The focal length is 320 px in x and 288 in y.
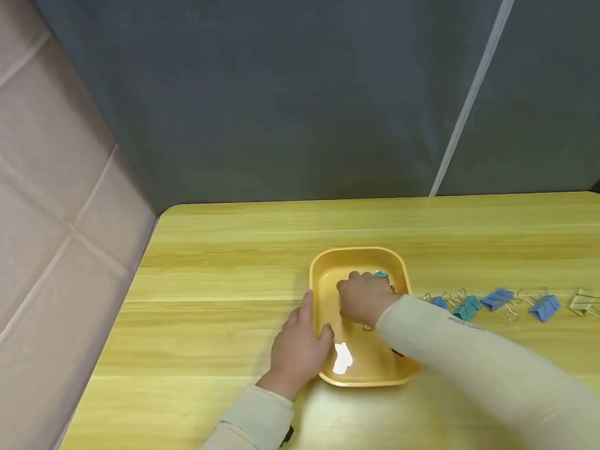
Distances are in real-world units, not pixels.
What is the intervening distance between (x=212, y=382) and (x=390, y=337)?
313mm

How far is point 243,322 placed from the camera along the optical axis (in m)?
0.571

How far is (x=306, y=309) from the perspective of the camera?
48.8cm

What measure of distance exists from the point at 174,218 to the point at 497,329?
0.679 metres

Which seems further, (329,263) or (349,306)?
(329,263)

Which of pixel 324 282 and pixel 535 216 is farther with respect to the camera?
pixel 535 216

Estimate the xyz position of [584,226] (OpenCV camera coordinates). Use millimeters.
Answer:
(567, 3, 608)

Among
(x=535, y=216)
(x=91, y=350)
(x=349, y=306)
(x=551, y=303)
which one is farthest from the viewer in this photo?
(x=535, y=216)

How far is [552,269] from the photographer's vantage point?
55.9 centimetres

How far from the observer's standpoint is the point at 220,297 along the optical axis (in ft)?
1.989

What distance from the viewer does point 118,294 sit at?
632 mm

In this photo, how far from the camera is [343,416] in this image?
0.456 metres

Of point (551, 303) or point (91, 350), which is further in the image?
point (91, 350)

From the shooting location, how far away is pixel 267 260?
2.127 ft

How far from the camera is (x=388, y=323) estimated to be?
1.188 feet

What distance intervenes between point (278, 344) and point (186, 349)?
187 millimetres

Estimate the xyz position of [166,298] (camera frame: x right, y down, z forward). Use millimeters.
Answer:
(-246, 153, 615)

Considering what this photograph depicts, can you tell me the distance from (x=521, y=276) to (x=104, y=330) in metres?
0.754

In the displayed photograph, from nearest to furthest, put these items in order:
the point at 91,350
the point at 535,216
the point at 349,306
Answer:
the point at 349,306 → the point at 91,350 → the point at 535,216

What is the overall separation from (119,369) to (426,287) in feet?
1.756

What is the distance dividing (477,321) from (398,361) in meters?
0.155

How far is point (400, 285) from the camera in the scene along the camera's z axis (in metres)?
0.559

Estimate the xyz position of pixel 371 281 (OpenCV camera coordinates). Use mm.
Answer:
(100, 87, 445)
